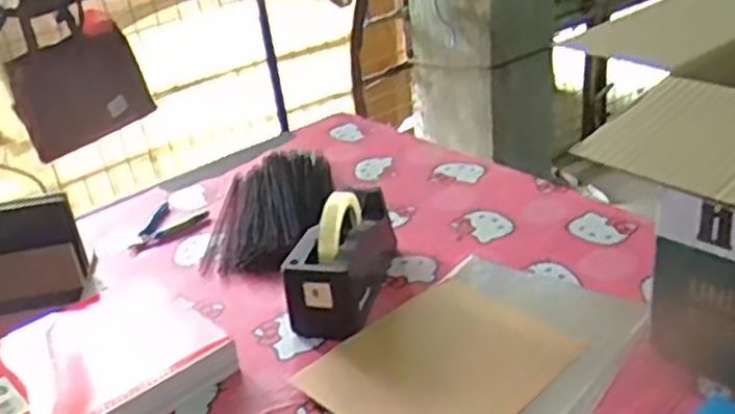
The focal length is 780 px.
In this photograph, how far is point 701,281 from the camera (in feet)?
2.355

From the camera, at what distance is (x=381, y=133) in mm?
1383

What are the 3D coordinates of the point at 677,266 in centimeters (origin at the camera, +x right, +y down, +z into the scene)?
(29.3, 5.7, 73.4)

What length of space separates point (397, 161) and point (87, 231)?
49.9cm

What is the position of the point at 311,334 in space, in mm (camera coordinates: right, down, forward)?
(-61, 140, 853)

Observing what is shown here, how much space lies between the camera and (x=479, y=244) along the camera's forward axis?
102.3 cm

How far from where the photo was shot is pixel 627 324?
0.832 metres

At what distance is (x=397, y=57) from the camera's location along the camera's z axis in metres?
2.526

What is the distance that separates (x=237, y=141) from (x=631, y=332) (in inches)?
55.59

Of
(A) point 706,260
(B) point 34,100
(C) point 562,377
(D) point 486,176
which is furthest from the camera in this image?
(B) point 34,100

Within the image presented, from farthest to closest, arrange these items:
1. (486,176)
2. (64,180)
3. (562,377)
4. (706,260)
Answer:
1. (64,180)
2. (486,176)
3. (562,377)
4. (706,260)

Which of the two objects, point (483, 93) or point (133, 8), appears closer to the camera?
point (133, 8)

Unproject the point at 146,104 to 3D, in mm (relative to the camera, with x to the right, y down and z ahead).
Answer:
(-517, -240, 1812)

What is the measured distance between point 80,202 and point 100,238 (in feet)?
2.548

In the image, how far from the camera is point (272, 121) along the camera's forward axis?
2095mm

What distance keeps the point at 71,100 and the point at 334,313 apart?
3.680ft

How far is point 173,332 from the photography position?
0.863 meters

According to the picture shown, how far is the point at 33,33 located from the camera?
1.646 meters

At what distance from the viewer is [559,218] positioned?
41.70 inches

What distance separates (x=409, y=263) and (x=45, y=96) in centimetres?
106.8

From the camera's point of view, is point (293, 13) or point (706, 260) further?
point (293, 13)

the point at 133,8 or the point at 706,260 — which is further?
the point at 133,8

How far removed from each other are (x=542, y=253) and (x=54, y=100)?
1173 millimetres
